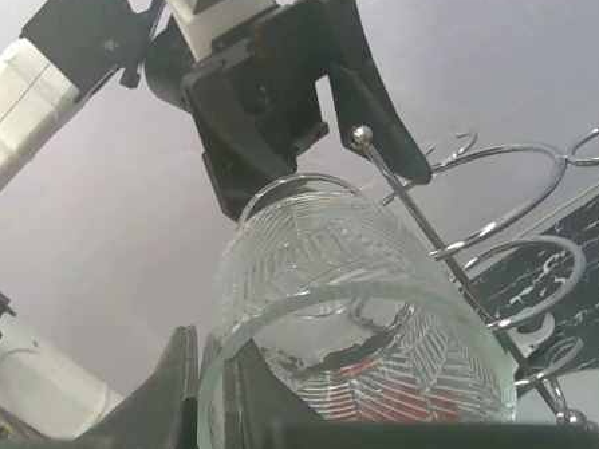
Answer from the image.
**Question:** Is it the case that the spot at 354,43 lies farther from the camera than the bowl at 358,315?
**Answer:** yep

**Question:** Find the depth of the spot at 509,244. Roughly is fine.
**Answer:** Roughly 0.71 metres.

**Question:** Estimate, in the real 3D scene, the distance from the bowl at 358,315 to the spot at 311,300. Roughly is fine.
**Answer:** Close to 0.04 metres.

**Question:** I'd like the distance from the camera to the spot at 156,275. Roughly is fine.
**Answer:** I'd estimate 0.76 metres.

